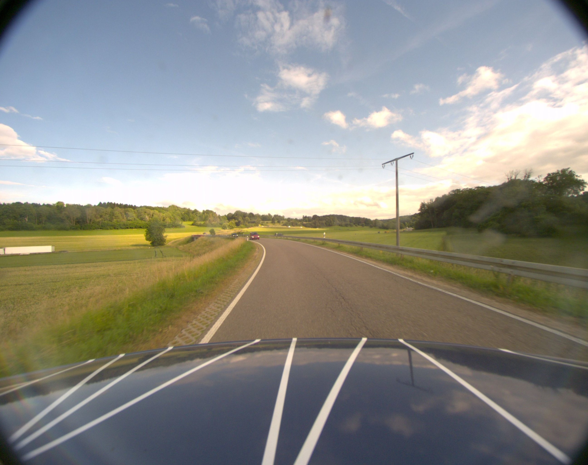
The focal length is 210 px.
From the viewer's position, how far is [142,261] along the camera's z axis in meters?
48.8

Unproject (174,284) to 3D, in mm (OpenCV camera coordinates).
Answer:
(-4627, 1902, 7899)

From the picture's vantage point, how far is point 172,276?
7.94 metres

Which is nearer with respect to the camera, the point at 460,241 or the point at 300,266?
the point at 300,266

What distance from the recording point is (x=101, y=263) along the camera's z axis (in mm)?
45590

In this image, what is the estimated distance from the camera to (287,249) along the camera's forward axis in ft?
62.9

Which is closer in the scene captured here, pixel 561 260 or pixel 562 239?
pixel 561 260

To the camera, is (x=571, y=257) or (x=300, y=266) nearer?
(x=300, y=266)

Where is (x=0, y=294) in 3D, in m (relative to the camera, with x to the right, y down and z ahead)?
(-27.90, 5.60, 19.55)

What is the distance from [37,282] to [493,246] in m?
91.6

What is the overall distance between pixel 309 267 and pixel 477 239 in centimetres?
9607

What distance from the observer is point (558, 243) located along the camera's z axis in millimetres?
55053

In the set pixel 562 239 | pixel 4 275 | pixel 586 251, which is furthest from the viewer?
pixel 562 239

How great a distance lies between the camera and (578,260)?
111ft

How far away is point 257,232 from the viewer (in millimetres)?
49325

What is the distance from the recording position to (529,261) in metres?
35.3

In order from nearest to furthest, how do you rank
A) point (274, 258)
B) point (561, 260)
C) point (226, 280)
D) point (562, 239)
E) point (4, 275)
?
point (226, 280)
point (274, 258)
point (4, 275)
point (561, 260)
point (562, 239)

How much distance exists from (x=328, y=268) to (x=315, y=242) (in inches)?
600

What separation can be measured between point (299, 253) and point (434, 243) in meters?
63.3

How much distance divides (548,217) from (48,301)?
403 feet

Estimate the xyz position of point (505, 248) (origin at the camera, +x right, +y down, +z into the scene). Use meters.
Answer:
(52.87, 3.46, 51.83)

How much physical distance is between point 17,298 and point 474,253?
72219 millimetres

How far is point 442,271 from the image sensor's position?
101 feet
